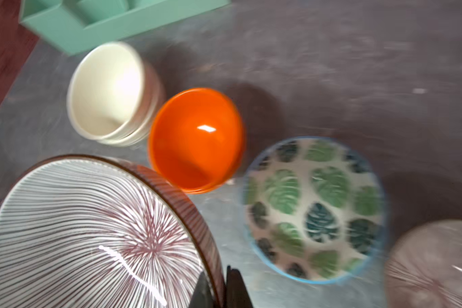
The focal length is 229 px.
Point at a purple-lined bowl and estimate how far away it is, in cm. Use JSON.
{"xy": [92, 257], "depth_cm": 13.3}
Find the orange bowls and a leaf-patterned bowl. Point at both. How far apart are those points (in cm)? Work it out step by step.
Orange bowls: at (195, 137), depth ≈ 29.6 cm
Leaf-patterned bowl: at (314, 208), depth ≈ 24.6 cm
Gap in the image plane ≈ 15.2 cm
Depth gap = 29.6 − 24.6 = 5.0 cm
Straight-line distance = √(gap in the image plane² + depth gap²) = √(15.2² + 5.0²) = 16.0 cm
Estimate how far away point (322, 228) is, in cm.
23.9
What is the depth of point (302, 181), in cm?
25.3
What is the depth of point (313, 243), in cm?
23.4
